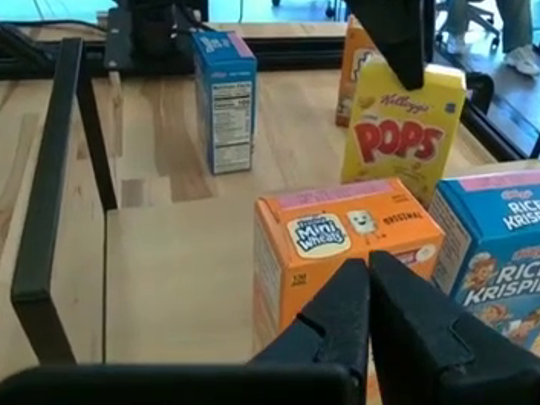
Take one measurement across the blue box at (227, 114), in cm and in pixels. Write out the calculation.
Actual size ≈ 13.3 cm
Edge pixels: (223, 32), (231, 171)
Size in pixels = √((231 − 223)² + (171 − 32)²) = 139 px
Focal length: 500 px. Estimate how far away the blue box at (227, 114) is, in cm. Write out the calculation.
Depth = focal length × actual size / size in pixels = 500 × 13.3 / 139 = 47.8 cm
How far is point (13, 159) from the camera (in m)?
0.48
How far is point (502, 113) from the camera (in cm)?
266.9
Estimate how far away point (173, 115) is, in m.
0.58
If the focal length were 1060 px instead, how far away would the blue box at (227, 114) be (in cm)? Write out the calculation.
Depth = focal length × actual size / size in pixels = 1060 × 13.3 / 139 = 101.4 cm
